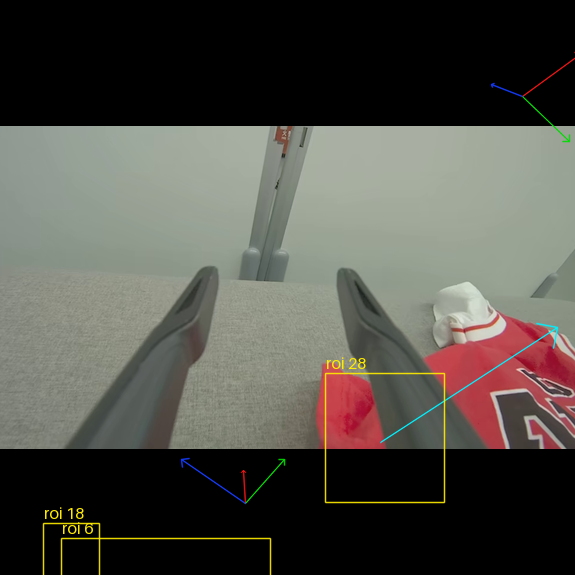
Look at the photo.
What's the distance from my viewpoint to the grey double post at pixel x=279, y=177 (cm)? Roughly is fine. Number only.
55

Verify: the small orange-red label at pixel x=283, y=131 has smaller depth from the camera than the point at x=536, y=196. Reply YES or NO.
YES

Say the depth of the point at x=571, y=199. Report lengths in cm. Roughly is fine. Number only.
79

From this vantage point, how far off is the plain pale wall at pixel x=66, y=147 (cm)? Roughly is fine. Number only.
42

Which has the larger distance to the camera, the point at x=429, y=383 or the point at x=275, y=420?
point at x=275, y=420

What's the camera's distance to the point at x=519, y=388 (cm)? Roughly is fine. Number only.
20

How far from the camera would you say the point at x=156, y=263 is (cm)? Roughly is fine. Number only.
60

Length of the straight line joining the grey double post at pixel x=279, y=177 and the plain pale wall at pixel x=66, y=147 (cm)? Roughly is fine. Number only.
37

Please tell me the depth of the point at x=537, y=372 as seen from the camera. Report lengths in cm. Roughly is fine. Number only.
27

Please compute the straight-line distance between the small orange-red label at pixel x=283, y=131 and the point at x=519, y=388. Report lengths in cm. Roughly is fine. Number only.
48

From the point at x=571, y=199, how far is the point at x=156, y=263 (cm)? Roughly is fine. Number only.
109

